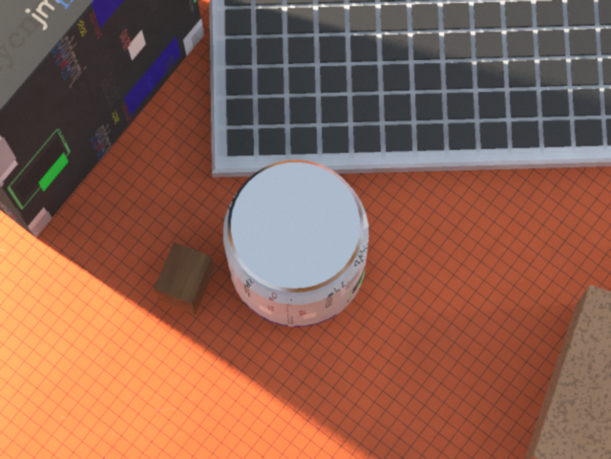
Estimate the distance from the camera to the spot at pixel x=384, y=0.
a) 112.6 cm b) 186.2 cm
Answer: a)
Can you tell how far the spot at pixel x=535, y=215 is from the camera?
a) 111.1 cm b) 66.8 cm
Answer: a)
How distant is the jar at x=296, y=243 from the spot at pixel x=353, y=40?
a) 8.3 cm b) 16.7 cm
Answer: b)
Judge whether the jar at x=296, y=243 lies more than 60 cm away from the camera.
a) Yes b) No
Answer: a)
the depth at the block at x=184, y=278?
a) 59.6 cm b) 107.0 cm c) 192.0 cm
Answer: b)
